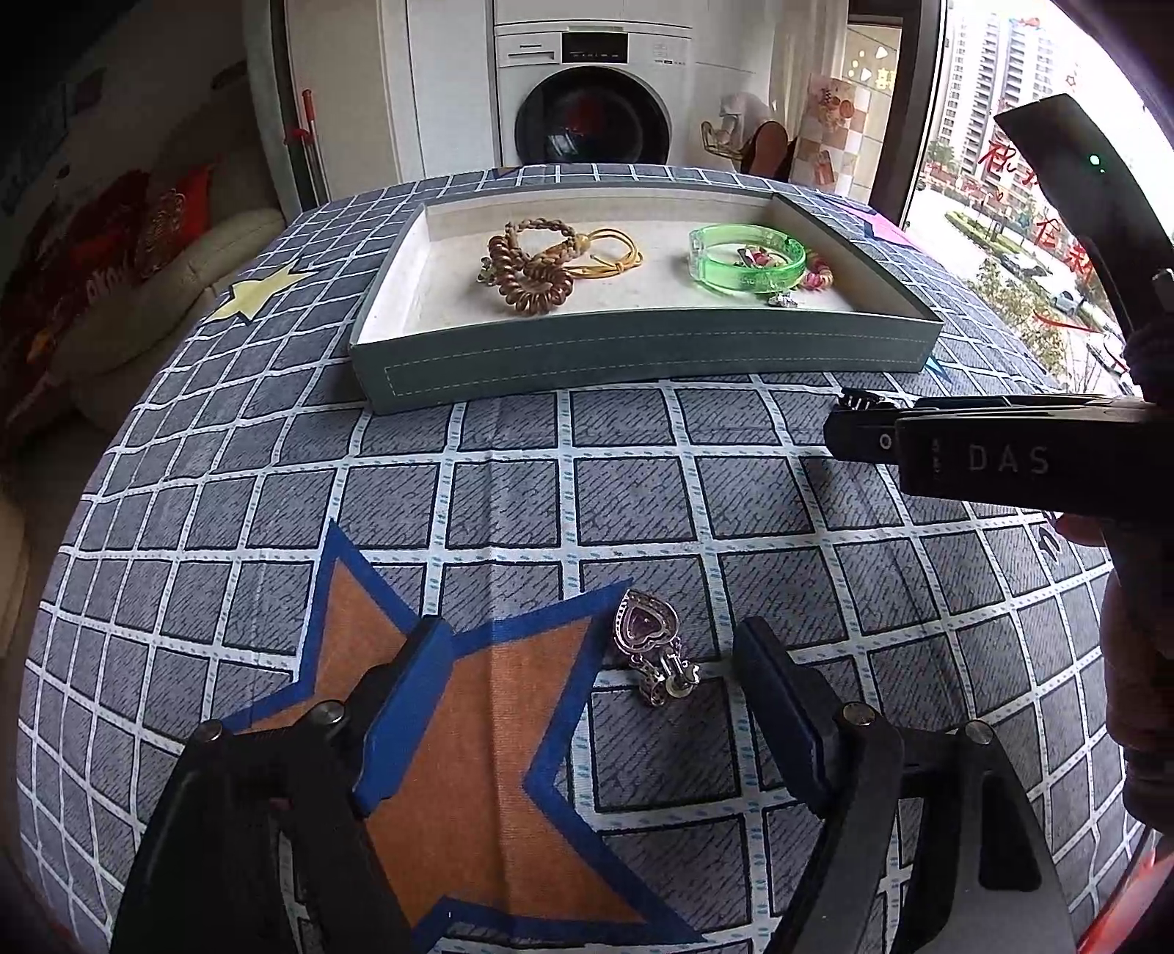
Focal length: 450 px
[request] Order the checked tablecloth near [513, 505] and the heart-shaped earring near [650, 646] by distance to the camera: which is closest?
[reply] heart-shaped earring
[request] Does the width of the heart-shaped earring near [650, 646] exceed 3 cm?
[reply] no
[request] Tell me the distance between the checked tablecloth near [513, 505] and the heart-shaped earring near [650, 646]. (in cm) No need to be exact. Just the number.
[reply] 6
